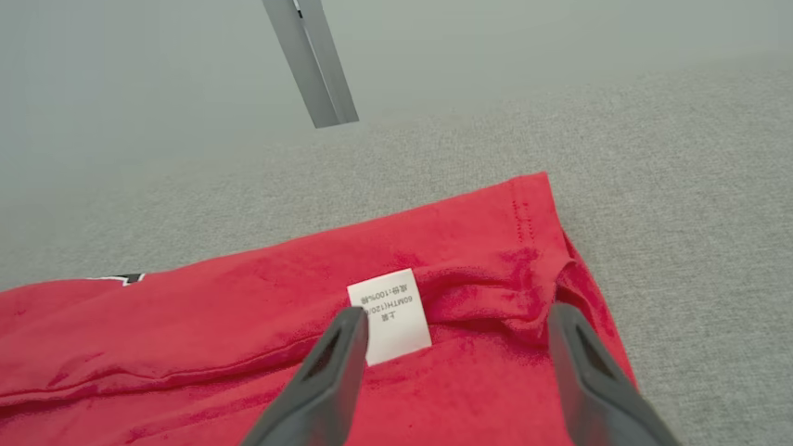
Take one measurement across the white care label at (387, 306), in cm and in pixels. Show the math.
Actual span ≈ 3.2 cm
Edge pixels: (379, 276), (400, 356)
Span in pixels = √((400 - 379)² + (356 - 276)²) = 83 px
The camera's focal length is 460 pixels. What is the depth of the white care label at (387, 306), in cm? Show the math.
Depth = focal length · actual span / span in pixels = 460 · 3.2 / 83 = 17.7 cm
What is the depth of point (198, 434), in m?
0.177
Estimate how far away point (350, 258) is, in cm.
21.6
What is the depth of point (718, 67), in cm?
35.6
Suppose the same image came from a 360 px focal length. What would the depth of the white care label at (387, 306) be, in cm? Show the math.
Depth = focal length · actual span / span in pixels = 360 · 3.2 / 83 = 13.9 cm
